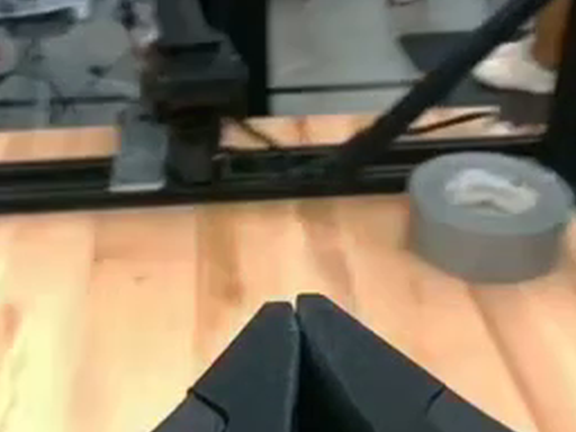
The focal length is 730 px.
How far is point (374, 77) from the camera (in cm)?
278.1
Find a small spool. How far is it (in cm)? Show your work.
Position in the image: (462, 228)
Opposite edges: (412, 218), (568, 218)
Apparent size = 568 - 412 = 156 px
Real size: about 12.5 cm
Distance = focal length * real size / apparent size = 730 * 12.5 / 156 = 58.5 cm
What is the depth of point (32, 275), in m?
0.636
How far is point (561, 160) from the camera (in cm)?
71.2
